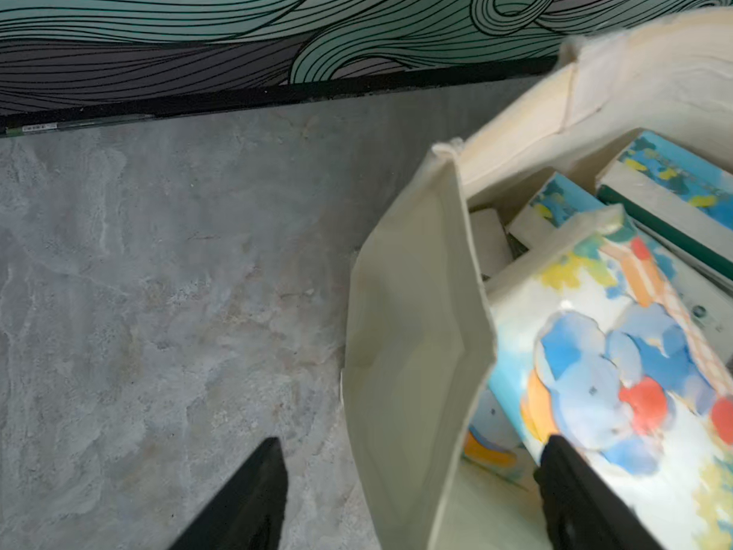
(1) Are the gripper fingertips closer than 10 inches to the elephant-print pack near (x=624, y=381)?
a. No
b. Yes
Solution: b
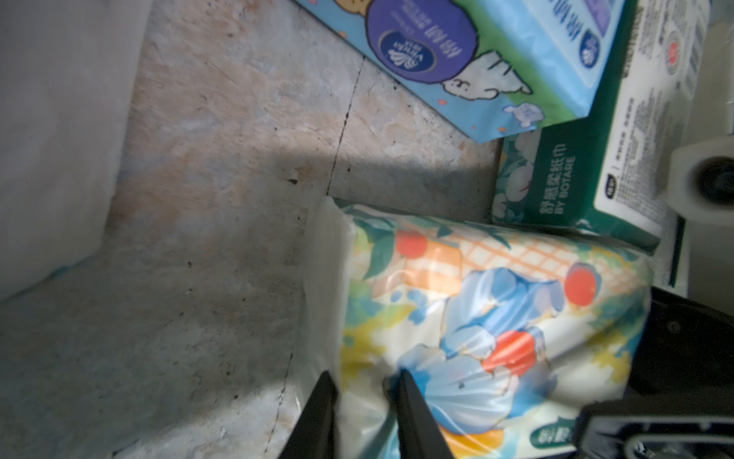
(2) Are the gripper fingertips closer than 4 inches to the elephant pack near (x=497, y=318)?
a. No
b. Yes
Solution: b
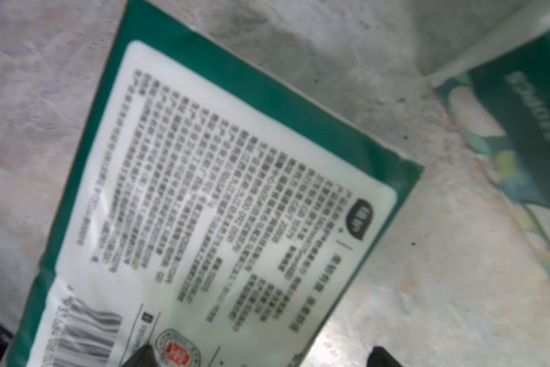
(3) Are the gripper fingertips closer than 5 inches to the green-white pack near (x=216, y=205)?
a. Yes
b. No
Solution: a
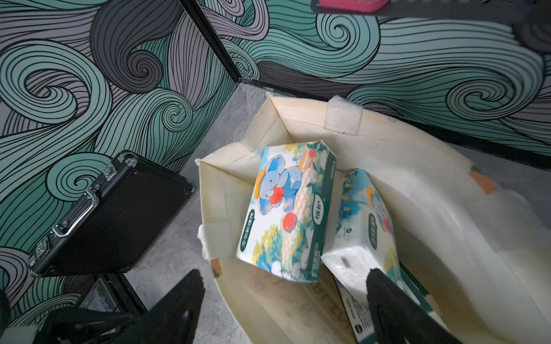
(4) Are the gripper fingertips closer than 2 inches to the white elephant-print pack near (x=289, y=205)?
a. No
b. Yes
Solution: a
